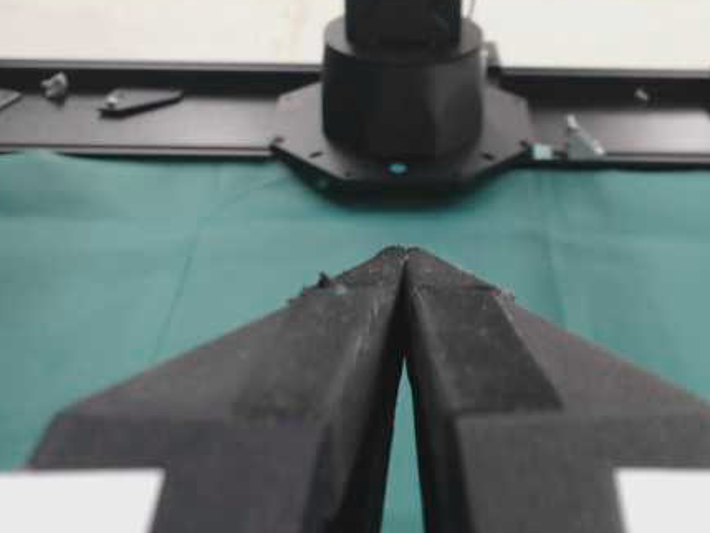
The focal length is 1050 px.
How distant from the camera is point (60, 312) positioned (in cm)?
56.9

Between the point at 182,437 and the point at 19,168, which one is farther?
the point at 19,168

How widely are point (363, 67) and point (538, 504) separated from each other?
0.624 meters

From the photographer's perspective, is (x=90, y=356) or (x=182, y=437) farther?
(x=90, y=356)

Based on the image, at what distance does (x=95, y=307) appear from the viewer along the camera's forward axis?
1.889 feet

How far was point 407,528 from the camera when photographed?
462mm

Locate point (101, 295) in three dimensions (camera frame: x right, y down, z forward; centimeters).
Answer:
(-13.9, 1.6, 58.5)

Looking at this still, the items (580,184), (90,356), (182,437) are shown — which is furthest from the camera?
(580,184)

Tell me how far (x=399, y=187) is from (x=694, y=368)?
0.218m

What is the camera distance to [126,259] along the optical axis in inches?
24.20

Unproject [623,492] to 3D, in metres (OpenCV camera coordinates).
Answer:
(0.015, 0.012, 0.057)

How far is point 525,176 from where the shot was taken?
70.9cm

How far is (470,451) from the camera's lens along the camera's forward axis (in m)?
0.060

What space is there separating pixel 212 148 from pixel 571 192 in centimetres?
24.6

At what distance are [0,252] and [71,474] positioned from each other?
582mm

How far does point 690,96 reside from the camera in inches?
33.31

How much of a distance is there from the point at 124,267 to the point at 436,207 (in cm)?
20.0

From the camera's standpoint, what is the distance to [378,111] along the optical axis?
67.8 centimetres

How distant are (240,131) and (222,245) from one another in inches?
5.85

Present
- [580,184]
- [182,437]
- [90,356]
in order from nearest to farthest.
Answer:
[182,437], [90,356], [580,184]

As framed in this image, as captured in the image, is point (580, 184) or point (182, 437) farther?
point (580, 184)

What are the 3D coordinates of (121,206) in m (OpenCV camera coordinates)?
(-0.145, -0.038, 0.661)

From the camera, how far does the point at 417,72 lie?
2.159 feet
